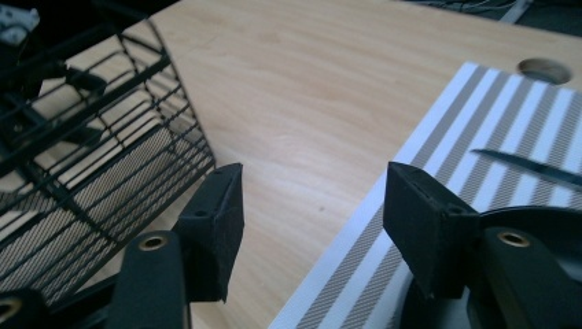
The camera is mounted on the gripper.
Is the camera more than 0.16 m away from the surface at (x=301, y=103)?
Yes
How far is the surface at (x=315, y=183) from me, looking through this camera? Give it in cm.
Its depth is about 26.3 cm.
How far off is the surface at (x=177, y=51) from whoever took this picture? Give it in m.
That's 0.425 m.
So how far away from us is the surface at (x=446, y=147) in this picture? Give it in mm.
271 mm, roughly.
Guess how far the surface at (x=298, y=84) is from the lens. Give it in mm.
About 350 mm from the camera.
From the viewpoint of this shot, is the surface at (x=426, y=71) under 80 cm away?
Yes
